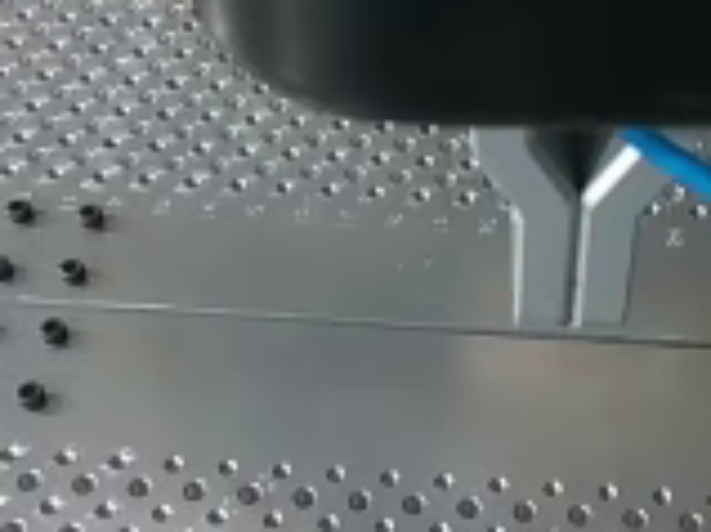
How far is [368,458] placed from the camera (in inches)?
19.98

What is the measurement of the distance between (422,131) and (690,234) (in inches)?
5.23

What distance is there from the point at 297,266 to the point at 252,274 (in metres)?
0.019

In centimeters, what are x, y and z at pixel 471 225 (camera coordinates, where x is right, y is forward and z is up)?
(5.0, 57.6, 1.7)

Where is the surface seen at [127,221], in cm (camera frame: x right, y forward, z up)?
(-9.6, 58.5, 1.9)

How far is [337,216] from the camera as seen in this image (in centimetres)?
58.2

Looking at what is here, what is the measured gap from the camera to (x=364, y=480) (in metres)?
0.501

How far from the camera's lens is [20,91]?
2.096ft

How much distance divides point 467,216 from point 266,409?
124 mm

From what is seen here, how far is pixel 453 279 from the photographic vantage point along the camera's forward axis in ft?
1.831

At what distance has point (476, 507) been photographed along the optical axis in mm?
494

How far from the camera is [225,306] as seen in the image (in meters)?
0.554

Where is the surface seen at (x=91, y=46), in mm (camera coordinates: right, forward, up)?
(-125, 656, 104)

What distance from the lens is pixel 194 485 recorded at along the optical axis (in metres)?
0.505

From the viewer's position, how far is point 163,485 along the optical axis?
50.4cm

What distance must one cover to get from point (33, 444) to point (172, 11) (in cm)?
24.5
